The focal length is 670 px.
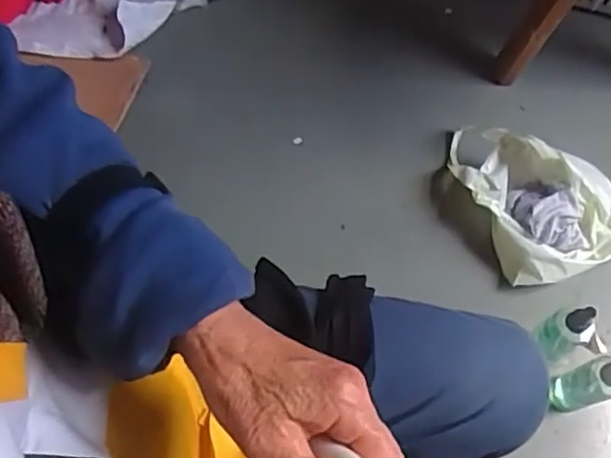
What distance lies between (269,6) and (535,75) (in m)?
0.480

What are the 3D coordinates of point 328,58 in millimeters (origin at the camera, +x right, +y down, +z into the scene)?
(42, -303, 1198)

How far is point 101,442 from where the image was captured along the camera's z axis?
376mm

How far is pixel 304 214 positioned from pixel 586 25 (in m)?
0.597

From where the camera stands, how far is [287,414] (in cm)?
30.8

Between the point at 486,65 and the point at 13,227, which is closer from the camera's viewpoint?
the point at 13,227

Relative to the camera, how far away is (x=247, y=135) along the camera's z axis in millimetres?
1185

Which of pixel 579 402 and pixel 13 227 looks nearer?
pixel 13 227

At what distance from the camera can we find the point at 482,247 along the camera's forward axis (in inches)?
39.51

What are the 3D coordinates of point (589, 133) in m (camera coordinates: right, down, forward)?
(0.472, -0.159, 1.097)

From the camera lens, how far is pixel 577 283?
974 mm

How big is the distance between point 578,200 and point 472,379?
1.678 feet

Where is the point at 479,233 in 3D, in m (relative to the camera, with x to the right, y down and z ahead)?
(0.264, 0.006, 1.005)

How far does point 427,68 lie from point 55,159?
91.8cm

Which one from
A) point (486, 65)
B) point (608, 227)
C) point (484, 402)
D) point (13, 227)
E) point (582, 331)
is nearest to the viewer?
point (13, 227)

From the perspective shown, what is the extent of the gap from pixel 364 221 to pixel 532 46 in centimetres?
37.6

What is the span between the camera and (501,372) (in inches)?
20.69

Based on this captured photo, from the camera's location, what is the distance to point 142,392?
411 mm

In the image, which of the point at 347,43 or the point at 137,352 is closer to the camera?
the point at 137,352

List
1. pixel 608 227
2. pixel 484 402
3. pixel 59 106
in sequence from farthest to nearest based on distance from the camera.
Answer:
pixel 608 227, pixel 484 402, pixel 59 106

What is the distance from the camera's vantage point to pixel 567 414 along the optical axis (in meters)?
0.901

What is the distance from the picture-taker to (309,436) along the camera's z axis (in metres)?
0.318

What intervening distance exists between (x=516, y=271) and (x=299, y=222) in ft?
1.214
